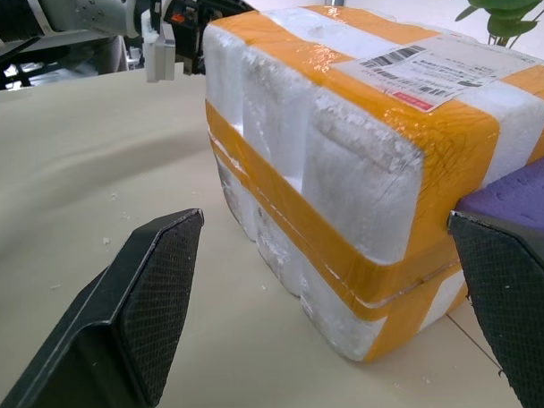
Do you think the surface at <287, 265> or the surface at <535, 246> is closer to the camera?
The surface at <535, 246> sits closer.
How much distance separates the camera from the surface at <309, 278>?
Roughly 25.5 cm.
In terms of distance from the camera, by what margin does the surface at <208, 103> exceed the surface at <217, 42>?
It's 5.1 cm farther away.
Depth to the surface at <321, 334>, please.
About 27.9 cm.
